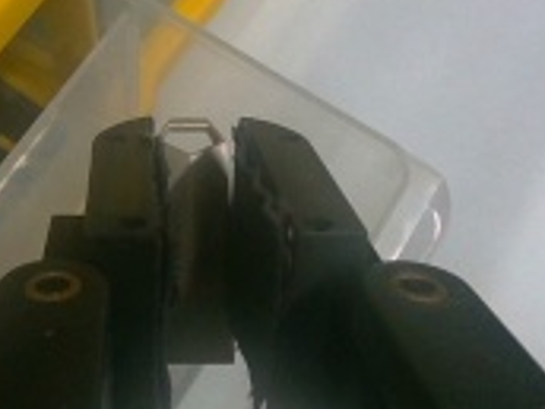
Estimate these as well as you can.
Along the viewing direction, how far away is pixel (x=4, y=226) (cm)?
About 13.2 centimetres.
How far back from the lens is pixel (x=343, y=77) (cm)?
About 26.4 centimetres.
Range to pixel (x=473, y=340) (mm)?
About 69 millimetres.
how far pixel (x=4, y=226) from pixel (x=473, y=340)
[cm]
About 9.6 centimetres.
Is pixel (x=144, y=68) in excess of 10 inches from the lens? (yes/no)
No.
